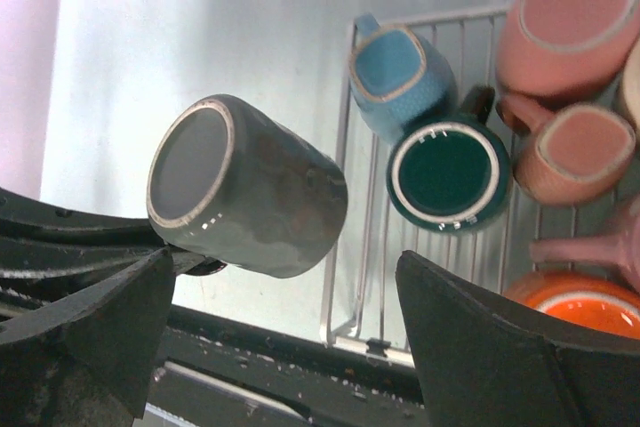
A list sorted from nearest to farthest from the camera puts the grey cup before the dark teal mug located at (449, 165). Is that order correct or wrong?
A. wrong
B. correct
B
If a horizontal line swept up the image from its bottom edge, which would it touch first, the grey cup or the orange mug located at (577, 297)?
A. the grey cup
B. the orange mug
B
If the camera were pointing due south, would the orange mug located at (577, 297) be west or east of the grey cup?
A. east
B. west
B
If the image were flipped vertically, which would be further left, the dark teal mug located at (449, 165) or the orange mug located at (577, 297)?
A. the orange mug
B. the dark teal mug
B
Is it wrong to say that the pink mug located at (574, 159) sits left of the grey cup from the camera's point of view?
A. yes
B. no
A
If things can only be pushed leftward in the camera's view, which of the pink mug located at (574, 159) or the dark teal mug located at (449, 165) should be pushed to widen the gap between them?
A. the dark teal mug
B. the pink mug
A
